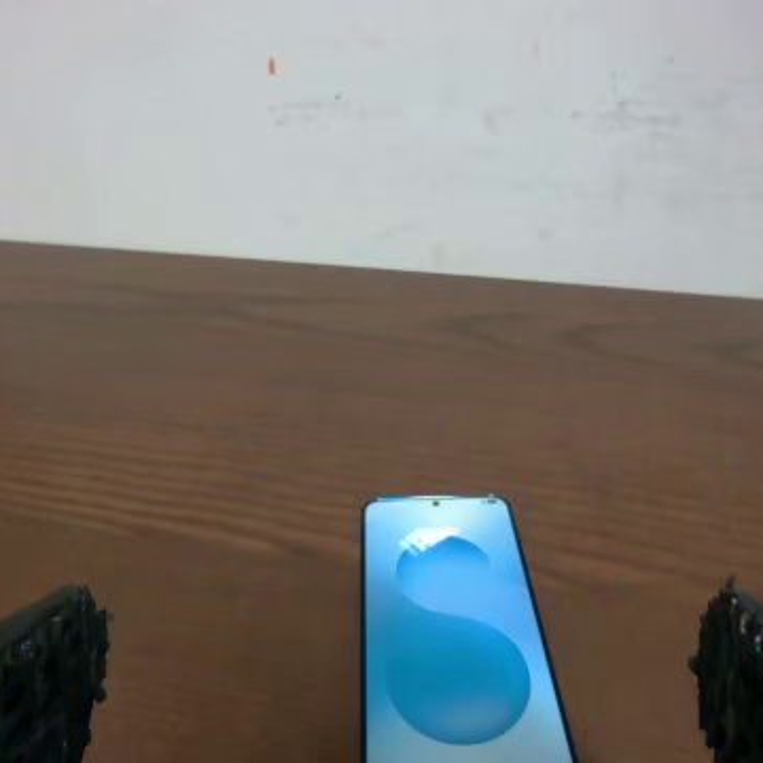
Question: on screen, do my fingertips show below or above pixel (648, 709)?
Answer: Above.

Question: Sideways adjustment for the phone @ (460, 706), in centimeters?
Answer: Right: 2.0 centimeters.

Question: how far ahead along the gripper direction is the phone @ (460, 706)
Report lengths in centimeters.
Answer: 10.4 centimeters.

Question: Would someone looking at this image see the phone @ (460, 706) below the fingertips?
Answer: Yes.

